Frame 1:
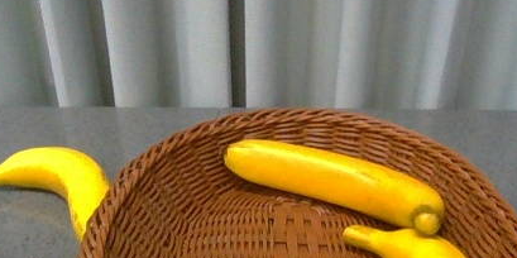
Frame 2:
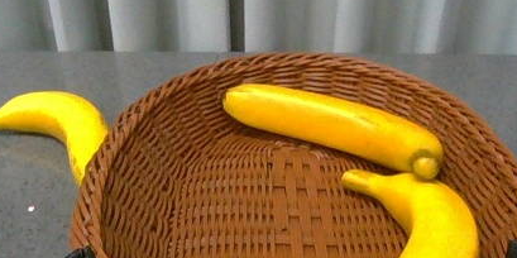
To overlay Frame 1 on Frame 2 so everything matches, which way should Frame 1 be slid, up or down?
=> up
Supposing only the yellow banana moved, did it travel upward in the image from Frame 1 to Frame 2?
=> yes
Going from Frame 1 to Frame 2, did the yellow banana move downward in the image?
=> no
